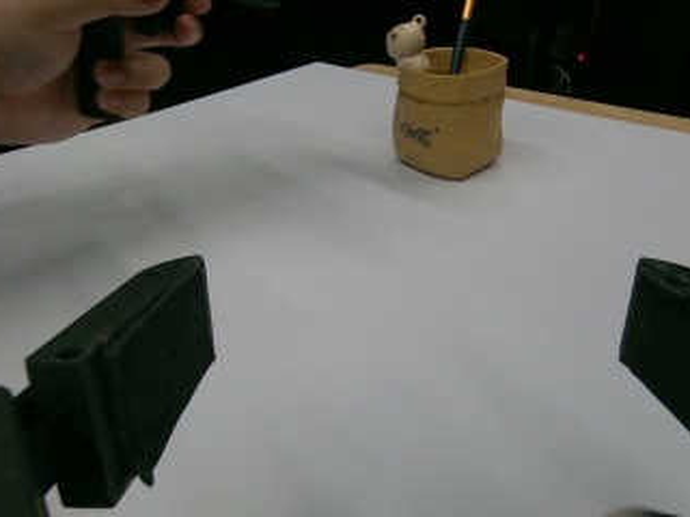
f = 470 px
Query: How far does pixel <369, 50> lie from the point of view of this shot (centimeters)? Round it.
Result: I'd estimate 150 cm.
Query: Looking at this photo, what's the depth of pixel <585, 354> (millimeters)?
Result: Around 200 mm.
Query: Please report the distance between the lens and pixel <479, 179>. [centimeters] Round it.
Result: Estimated at 34 cm.
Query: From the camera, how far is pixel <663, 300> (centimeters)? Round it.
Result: Maybe 8 cm.
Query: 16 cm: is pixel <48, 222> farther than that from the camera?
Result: Yes
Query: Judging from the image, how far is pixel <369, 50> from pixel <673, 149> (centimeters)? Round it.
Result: Estimated: 130 cm.
